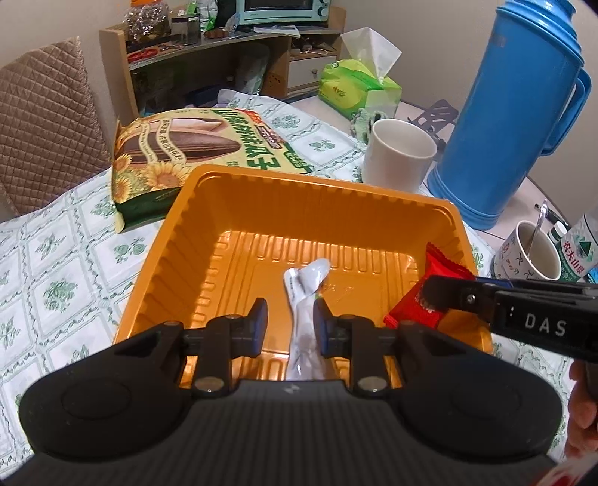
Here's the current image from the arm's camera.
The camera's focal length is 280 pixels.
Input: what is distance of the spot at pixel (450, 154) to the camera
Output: 32.0 cm.
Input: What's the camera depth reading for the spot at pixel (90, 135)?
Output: 69.0 cm.
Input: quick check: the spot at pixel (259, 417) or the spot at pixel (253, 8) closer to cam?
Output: The spot at pixel (259, 417).
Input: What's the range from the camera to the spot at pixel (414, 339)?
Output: 8.0 cm.
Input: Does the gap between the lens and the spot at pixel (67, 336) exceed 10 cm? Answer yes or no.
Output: Yes.
